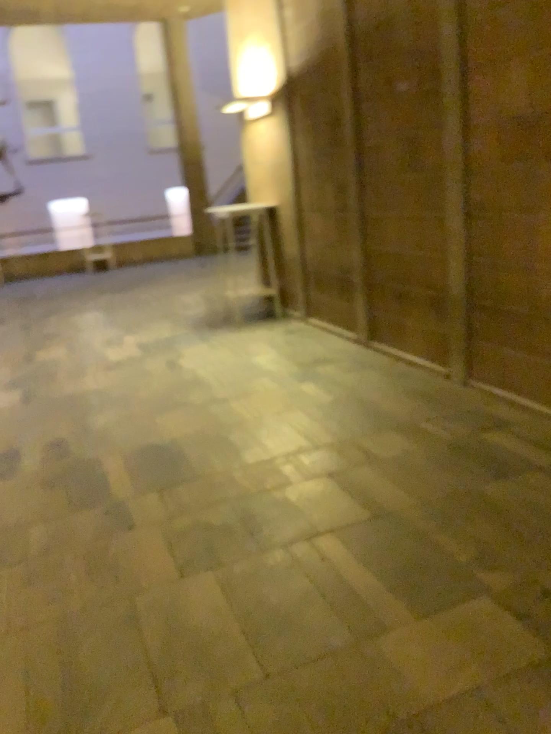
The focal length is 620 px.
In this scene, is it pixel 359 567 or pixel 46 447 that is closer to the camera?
pixel 359 567

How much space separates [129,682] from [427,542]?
1.17m

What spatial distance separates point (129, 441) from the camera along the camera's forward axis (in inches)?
145

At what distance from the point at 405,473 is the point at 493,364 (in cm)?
116

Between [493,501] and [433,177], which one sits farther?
[433,177]

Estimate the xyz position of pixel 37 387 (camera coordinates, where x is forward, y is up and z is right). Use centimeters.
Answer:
(487, -22, -185)

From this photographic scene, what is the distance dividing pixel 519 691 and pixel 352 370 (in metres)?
2.92

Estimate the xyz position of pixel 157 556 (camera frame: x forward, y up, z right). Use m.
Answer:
(2.47, -0.78, -0.46)

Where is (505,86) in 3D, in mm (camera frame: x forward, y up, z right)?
(3248, 1422, 1202)

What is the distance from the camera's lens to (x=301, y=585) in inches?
86.7

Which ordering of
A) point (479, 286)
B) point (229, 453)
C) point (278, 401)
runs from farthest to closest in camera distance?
1. point (278, 401)
2. point (479, 286)
3. point (229, 453)

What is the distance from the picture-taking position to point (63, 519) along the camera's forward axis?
2867 millimetres

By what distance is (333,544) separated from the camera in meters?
2.42

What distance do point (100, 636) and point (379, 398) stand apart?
2295 mm

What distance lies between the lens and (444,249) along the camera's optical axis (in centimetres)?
385

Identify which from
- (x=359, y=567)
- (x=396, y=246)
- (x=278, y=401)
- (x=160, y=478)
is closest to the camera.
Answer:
(x=359, y=567)

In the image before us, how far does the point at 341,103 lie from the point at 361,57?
334 mm

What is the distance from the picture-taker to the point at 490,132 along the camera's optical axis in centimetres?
334

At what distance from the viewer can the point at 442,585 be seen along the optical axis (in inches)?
83.3

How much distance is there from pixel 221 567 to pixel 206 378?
2434 mm

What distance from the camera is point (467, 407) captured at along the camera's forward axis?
3.62 m

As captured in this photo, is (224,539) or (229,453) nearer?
(224,539)

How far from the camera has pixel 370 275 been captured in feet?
15.3
